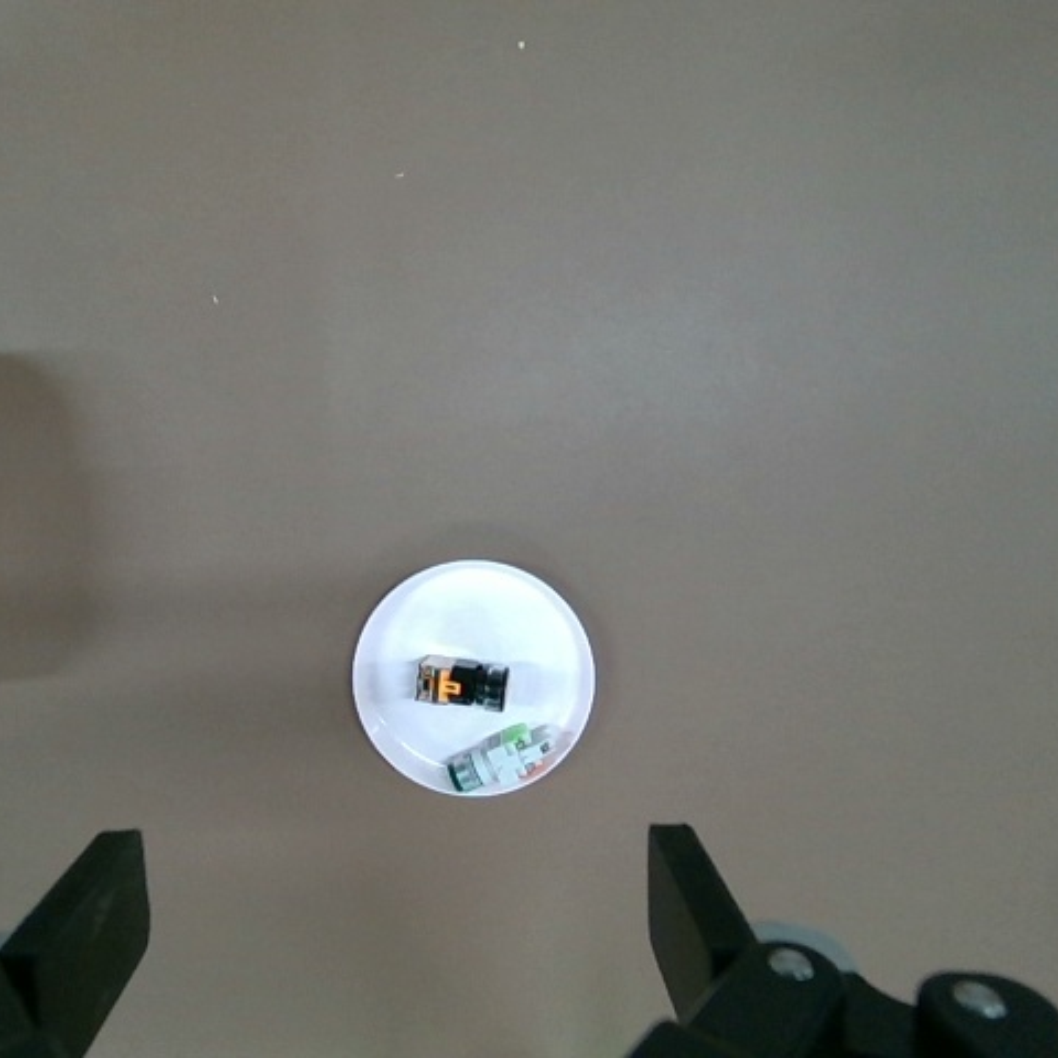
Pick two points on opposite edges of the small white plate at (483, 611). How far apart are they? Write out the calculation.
Physical size: about 18.4 cm
Edges: (353, 678), (594, 678)
Size in pixels = 594 - 353 = 241 px
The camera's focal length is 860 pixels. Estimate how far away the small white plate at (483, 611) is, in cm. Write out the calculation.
Distance = focal length * physical size / size in pixels = 860 * 18.4 / 241 = 65.7 cm
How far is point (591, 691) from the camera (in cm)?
65.0
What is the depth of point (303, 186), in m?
0.635
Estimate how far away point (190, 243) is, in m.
0.642
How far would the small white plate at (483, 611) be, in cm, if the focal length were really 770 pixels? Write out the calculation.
Distance = focal length * physical size / size in pixels = 770 * 18.4 / 241 = 58.8 cm
